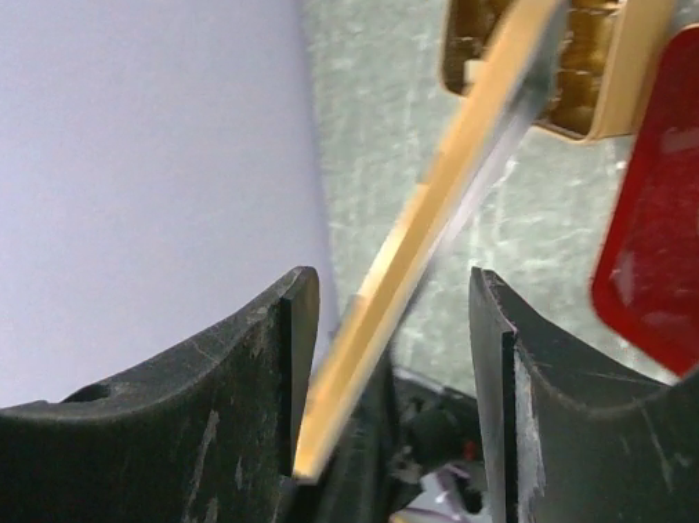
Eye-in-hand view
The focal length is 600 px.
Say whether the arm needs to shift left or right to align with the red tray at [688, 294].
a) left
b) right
b
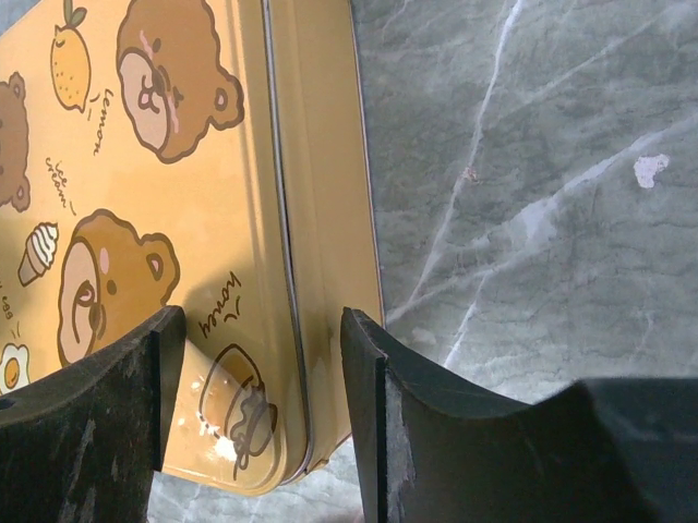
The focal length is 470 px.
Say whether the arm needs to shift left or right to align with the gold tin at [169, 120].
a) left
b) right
a
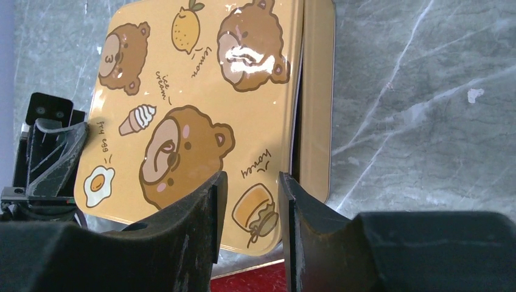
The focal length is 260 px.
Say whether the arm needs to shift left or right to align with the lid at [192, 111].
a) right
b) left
b
